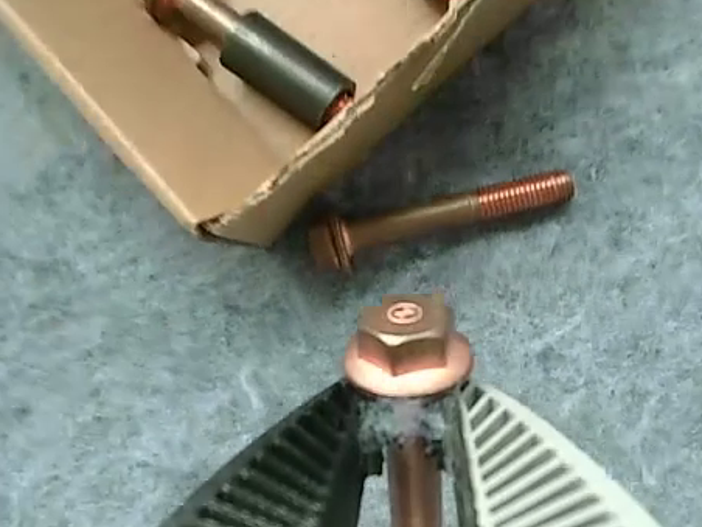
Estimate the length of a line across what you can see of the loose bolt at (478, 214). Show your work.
Physical size: about 7.5 cm
Opposite edges: (309, 250), (574, 194)
Size in the image = sqrt((574 - 309)^2 + (250 - 194)^2) = 271 px
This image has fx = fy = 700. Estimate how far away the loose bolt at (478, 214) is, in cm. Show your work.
Depth = focal length * physical size / size in the image = 700 * 7.5 / 271 = 19.4 cm
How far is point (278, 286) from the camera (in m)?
0.206
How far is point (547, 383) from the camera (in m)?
0.201
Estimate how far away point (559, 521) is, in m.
0.085
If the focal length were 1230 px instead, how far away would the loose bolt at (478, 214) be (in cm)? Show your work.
Depth = focal length * physical size / size in the image = 1230 * 7.5 / 271 = 34.0 cm
